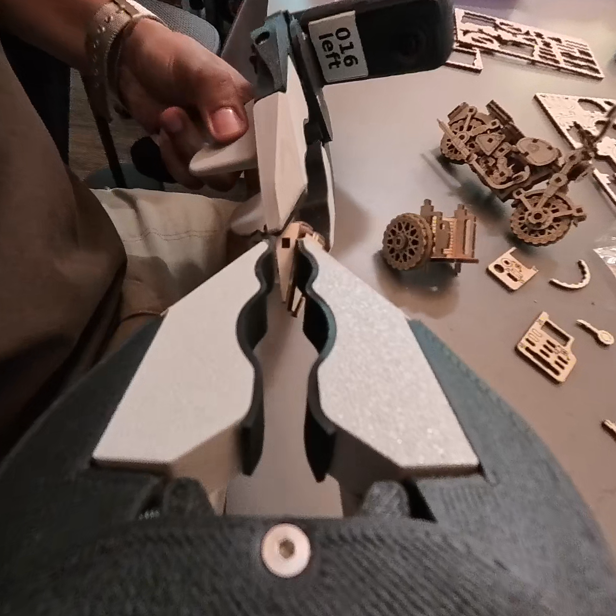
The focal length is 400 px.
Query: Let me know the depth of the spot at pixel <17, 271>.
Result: 170 mm
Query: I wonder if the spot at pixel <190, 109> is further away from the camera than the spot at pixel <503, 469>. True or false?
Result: True
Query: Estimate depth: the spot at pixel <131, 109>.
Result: 245 mm
